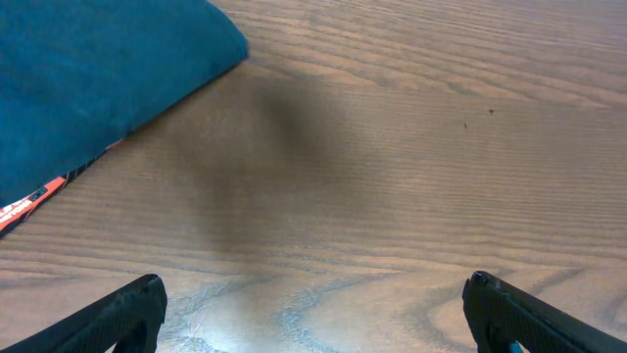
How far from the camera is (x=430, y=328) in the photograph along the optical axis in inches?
10.58

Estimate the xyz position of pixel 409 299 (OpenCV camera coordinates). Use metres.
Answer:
(0.081, 0.105, 0.272)

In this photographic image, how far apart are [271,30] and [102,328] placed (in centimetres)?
30.4

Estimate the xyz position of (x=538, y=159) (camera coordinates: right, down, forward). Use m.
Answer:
(0.234, -0.019, 0.331)

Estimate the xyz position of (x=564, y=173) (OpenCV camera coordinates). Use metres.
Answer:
(0.263, -0.005, 0.332)

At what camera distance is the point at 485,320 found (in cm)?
8.4

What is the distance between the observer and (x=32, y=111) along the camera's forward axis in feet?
0.561

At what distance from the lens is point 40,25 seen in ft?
0.632

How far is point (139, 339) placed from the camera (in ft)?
0.272

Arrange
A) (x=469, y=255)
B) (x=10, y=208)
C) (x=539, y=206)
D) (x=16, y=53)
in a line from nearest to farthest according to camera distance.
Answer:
1. (x=16, y=53)
2. (x=10, y=208)
3. (x=469, y=255)
4. (x=539, y=206)

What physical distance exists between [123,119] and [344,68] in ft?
0.668

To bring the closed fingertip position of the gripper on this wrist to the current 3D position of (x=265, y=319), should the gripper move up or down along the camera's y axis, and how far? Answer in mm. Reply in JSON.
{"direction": "down", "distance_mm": 78}

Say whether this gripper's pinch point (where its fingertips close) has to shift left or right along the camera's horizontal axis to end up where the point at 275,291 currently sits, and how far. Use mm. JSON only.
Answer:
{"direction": "left", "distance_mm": 31}

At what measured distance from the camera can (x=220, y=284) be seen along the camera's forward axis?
0.819ft

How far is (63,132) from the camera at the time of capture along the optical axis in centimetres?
17.8

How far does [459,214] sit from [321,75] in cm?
18.8

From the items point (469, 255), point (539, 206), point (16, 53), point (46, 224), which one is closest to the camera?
point (16, 53)

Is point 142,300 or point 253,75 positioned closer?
point 142,300

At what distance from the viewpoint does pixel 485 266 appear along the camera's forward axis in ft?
0.955

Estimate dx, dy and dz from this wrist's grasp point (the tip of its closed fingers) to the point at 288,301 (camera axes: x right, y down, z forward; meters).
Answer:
(-0.021, 0.066, 0.160)

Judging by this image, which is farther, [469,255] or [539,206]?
[539,206]

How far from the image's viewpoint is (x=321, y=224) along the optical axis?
275 mm

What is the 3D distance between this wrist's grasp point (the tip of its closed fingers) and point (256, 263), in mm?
173

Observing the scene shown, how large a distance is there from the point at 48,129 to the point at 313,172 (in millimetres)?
185

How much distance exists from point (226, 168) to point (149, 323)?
19.5 cm

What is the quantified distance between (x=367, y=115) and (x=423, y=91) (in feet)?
0.227
